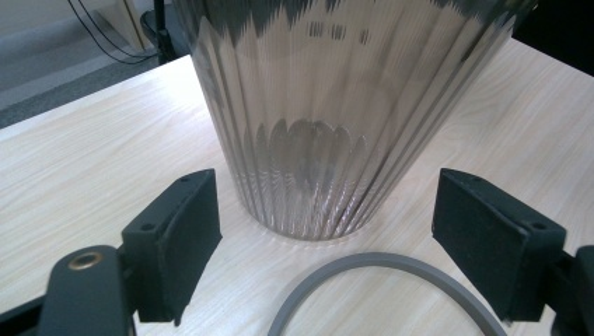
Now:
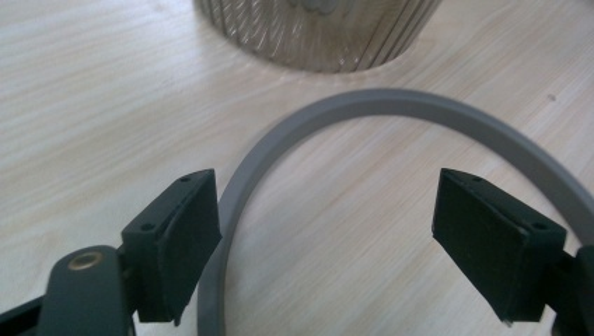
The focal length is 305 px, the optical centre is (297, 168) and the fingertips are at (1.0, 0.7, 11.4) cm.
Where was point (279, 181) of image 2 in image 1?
[296, 324]
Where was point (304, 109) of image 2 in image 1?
[311, 268]
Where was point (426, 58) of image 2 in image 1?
[391, 213]
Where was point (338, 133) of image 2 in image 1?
[332, 284]
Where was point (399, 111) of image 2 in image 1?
[372, 262]
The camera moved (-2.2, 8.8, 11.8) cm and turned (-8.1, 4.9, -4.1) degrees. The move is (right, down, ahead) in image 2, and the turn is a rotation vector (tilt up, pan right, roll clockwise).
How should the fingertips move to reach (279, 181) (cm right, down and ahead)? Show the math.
Match in image 1: (296, 324)
Lens distortion: small
Without the rotation = (296, 324) rotated by (8.1, -4.9, 4.1) degrees = (262, 272)
Disparity in y = 272 - 181 = 91 px
Pixels from centre = 272 - 168 = 104 px
Depth = (focal length * move down - pixels from centre * move ahead) / disparity = (305 * 8.8 - 104 * 11.8) / 91 = (2684 - 1227.2) / 91 = 1456.8 / 91 = 16.0 cm
Right of the camera = (x - centre x) * depth / focal length = (279 - 297) * 16.0 / 305 = -0.9 cm
Down from the camera = (y - centre y) * depth / focal length = (181 - 168) * 16.0 / 305 = 0.7 cm
From the fingertips = (right, down, depth) - fingertips = (-0.9, 0.7, 16.0) - (1.0, 0.7, 11.4) = (-1.9, 0.0, 4.6) cm
Would closing now pinch that exact spot? no
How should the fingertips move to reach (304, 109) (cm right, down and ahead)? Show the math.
Match in image 1: (311, 268)
Lens distortion: small
Without the rotation = (311, 268) rotated by (8.1, -4.9, 4.1) degrees = (279, 222)
Disparity in y = 222 - 109 = 113 px
Pixels from centre = 222 - 168 = 54 px
Depth = (focal length * move down - pixels from centre * move ahead) / disparity = (305 * 8.8 - 54 * 11.8) / 113 = (2684 - 637.2) / 113 = 2046.8 / 113 = 18.1 cm
Right of the camera = (x - centre x) * depth / focal length = (304 - 297) * 18.1 / 305 = 0.4 cm
Down from the camera = (y - centre y) * depth / focal length = (109 - 168) * 18.1 / 305 = -3.5 cm
From the fingertips = (right, down, depth) - fingertips = (0.4, -3.5, 18.1) - (1.0, 0.7, 11.4) = (-0.6, -4.2, 6.7) cm
Would closing now pinch that exact spot? no
